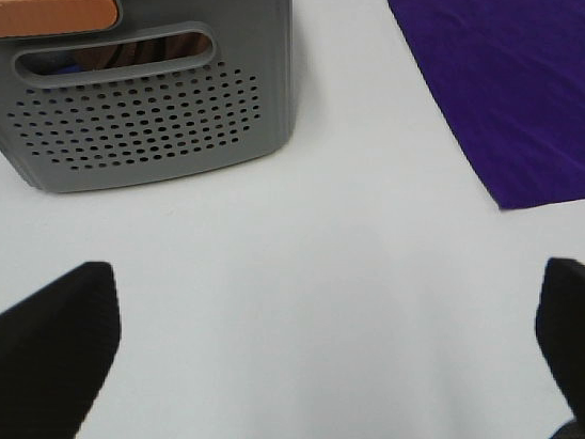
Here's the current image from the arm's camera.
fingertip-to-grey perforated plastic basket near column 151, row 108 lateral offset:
12.2 cm left
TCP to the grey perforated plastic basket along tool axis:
26.4 cm
